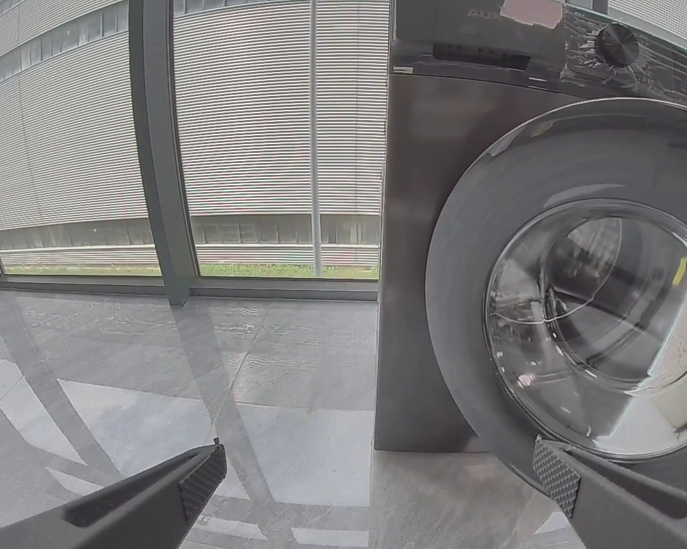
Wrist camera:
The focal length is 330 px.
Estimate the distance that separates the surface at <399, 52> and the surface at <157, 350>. Best guess: 42.9 inches.
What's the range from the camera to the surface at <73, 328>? 43.8 inches.
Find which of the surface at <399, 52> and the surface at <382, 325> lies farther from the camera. The surface at <382, 325>, it's more distant.
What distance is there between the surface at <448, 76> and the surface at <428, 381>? I get 18.7 inches.
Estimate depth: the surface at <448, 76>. Estimated at 13.6 inches.
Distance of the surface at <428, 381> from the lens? About 21.7 inches from the camera.
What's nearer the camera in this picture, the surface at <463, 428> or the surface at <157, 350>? Should be the surface at <463, 428>.
